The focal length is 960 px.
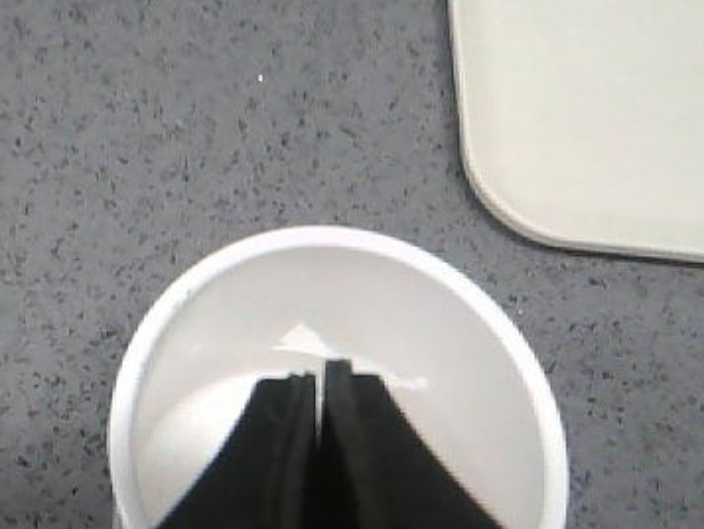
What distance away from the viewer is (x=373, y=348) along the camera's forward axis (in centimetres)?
24.8

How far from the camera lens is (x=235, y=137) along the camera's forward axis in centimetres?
32.5

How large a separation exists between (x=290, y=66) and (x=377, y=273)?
0.470 feet

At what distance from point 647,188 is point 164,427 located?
0.20m

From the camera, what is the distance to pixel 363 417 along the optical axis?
108 mm

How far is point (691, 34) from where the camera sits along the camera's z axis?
39.8cm

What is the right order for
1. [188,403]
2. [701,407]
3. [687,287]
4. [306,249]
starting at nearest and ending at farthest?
1. [306,249]
2. [188,403]
3. [701,407]
4. [687,287]

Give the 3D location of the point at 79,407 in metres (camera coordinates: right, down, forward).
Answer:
(-0.077, 0.040, 0.272)

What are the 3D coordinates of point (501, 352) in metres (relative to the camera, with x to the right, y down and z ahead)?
(0.033, 0.019, 0.218)

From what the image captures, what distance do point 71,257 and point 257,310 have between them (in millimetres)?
87

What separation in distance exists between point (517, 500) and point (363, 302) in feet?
0.19

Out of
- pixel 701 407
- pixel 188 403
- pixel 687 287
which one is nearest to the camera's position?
pixel 188 403

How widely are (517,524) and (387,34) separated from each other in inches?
8.24

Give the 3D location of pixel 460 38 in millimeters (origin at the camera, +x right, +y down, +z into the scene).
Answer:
(40, -83, 352)

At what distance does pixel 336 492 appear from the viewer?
102 millimetres

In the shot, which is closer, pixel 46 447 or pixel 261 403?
pixel 261 403

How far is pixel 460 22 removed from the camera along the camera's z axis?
35.6 centimetres

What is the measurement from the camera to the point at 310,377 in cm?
12.2

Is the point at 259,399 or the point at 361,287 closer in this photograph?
the point at 259,399

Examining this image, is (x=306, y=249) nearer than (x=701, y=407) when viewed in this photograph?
Yes

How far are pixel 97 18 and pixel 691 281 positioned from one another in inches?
8.94

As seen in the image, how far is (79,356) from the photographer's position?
0.915 ft

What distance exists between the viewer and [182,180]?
12.31 inches
